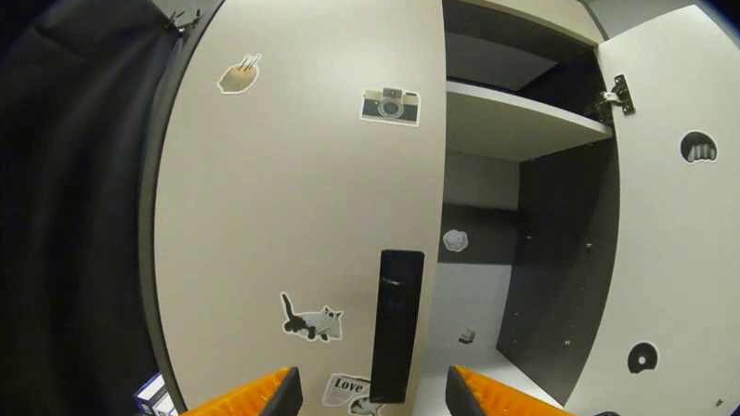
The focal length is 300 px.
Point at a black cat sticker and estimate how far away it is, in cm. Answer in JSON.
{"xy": [307, 324], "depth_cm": 22.9}
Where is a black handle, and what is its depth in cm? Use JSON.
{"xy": [402, 264], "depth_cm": 18.9}
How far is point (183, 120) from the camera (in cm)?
19.9
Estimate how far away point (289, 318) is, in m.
0.227
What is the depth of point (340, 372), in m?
0.237
